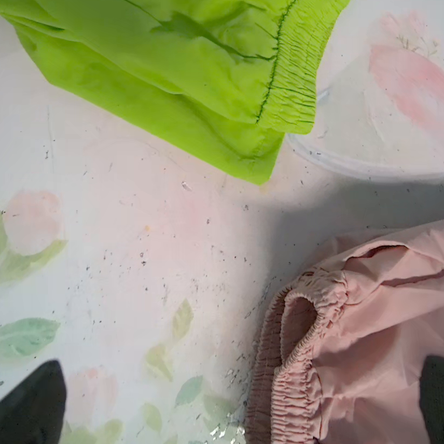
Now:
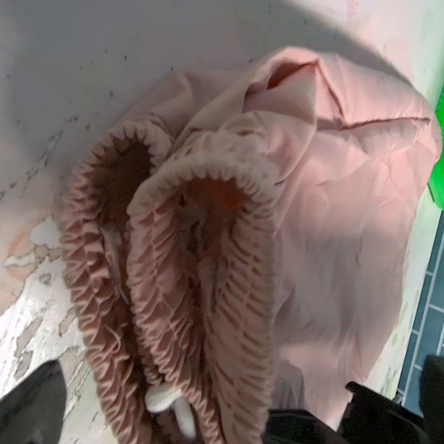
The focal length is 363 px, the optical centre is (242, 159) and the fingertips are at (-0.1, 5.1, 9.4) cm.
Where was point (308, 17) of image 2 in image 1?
[410, 186]
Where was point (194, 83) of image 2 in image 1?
[340, 241]
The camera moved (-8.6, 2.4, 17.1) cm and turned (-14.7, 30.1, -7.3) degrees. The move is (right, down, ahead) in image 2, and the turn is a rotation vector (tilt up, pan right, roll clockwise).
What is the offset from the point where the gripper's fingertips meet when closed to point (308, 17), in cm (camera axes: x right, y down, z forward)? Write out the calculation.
In image 1: (410, 186)
Lens distortion: small
With the camera's turn undone = (410, 186) rotated by (14.7, -30.1, 7.3) degrees = (210, 100)
Disparity in x = 210 - 308 = -98 px
Pixels from centre = 210 - 242 = -32 px
Depth = (focal length * move right - pixels from centre * move ahead) / disparity = (363 * (-8.6) - (-32) * 17.1) / (-98) = (-3121.8 - (-547.2)) / (-98) = -2574.6 / (-98) = 26.3 cm
Right of the camera: about 4.8 cm
Down from the camera: about -9.6 cm
Offset = (right, down, depth) - fingertips = (4.8, -9.6, 26.3) - (-0.1, 5.1, 9.4) = (4.9, -14.7, 16.9) cm
Between the fingers? no
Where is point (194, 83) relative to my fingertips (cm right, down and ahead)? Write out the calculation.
In image 1: (340, 241)
Lens distortion: small, but non-square pixels can throw off triangulation
Estimated depth: about 18.3 cm
Right of the camera: about -2.4 cm
Down from the camera: about -3.6 cm
Offset = (right, down, depth) - fingertips = (-2.4, -3.6, 18.3) - (-0.1, 5.1, 9.4) = (-2.3, -8.7, 8.9) cm
Between the fingers? no
